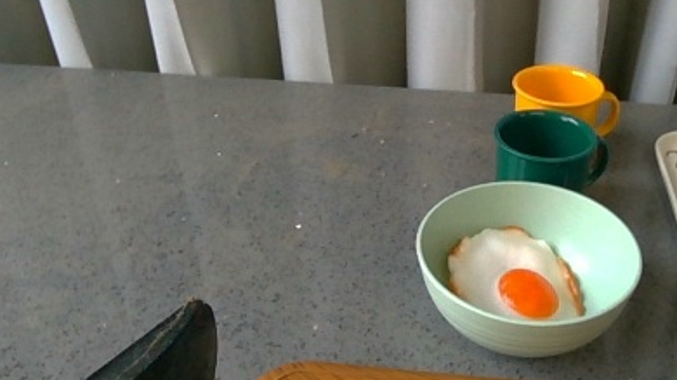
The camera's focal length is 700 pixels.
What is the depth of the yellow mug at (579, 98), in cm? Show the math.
Actual size ≈ 9.7 cm
Edges: (515, 79), (618, 110)
Size in the image = √((618 - 515)² + (110 - 79)²) = 108 px
Distance from the camera = focal length · actual size / size in the image = 700 · 9.7 / 108 = 62.9 cm
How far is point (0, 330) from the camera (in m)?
0.420
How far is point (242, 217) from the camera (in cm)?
52.1
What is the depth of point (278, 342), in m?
0.411
